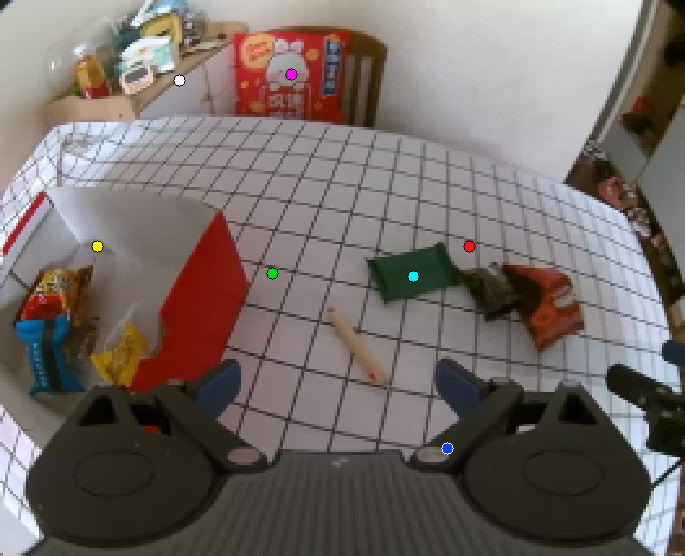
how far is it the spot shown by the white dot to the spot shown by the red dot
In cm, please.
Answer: 72.7 cm
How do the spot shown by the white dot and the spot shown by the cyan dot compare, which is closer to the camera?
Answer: The spot shown by the cyan dot
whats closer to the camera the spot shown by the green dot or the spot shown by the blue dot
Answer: The spot shown by the blue dot
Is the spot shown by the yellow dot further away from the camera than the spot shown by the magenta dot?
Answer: No
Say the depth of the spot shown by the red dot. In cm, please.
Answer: 34.5 cm
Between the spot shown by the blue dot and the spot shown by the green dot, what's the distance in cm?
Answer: 27.5 cm
